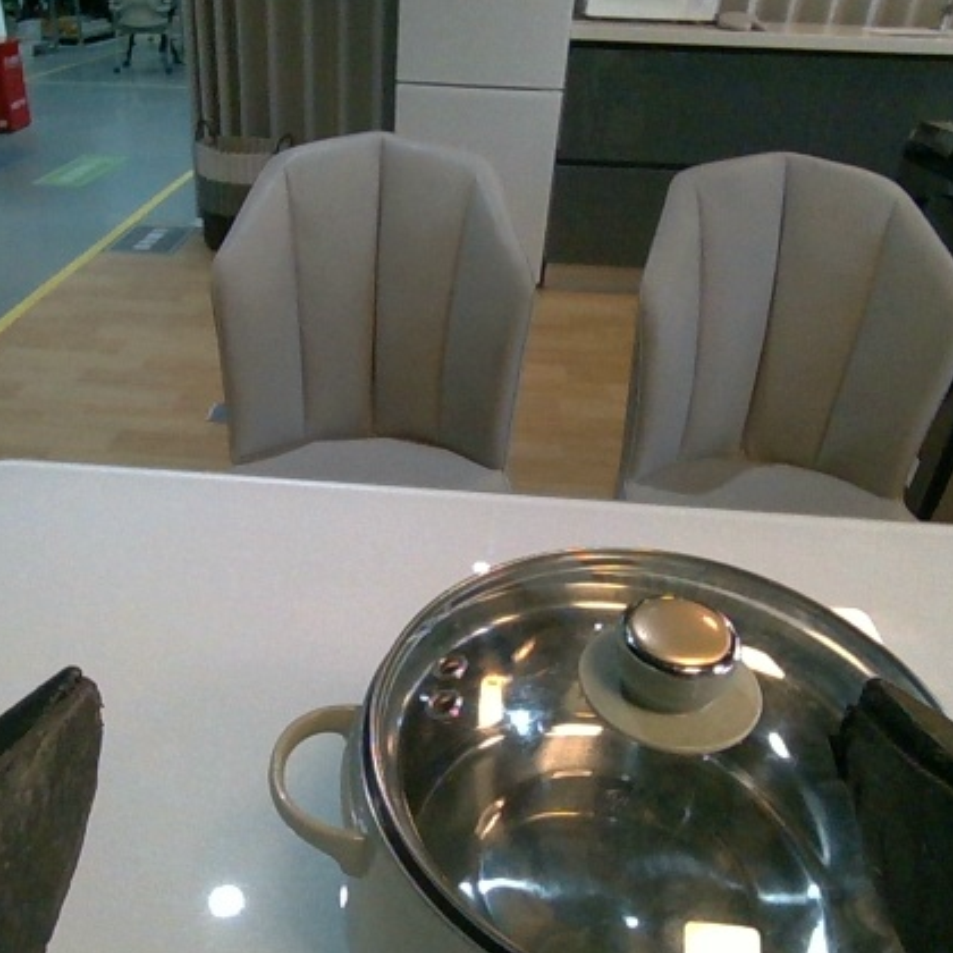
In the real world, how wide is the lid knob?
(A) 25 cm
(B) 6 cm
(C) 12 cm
B

